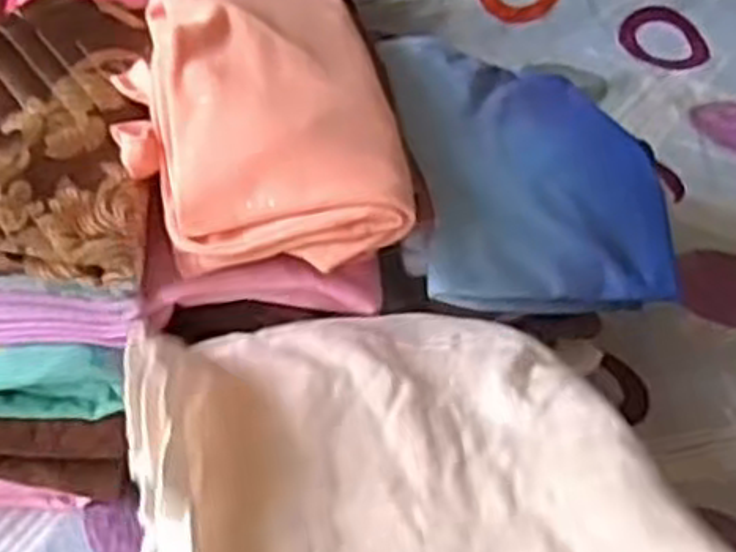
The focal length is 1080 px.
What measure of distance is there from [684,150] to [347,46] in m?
0.47

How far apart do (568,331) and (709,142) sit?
0.36m

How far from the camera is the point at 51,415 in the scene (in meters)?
0.62

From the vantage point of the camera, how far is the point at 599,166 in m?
0.70

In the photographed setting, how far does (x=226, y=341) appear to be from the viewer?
663 millimetres

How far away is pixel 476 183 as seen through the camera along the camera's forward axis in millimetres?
671

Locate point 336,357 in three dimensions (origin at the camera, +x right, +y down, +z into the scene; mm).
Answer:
(-20, 48, 637)

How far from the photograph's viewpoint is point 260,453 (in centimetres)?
57.8

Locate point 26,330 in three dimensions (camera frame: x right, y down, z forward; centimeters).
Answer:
(-19.8, 3.1, 61.0)

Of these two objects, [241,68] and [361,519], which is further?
[241,68]

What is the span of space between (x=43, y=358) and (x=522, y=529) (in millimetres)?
283

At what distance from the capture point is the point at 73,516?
65.9 centimetres

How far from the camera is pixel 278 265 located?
63.8 centimetres

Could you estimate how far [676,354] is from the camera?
0.81 metres

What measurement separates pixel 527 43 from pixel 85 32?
22.38 inches

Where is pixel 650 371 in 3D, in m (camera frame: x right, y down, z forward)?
(0.203, 0.069, 0.811)

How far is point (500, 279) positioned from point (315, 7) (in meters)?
0.21

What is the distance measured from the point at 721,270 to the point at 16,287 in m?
0.57

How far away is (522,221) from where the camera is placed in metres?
0.68
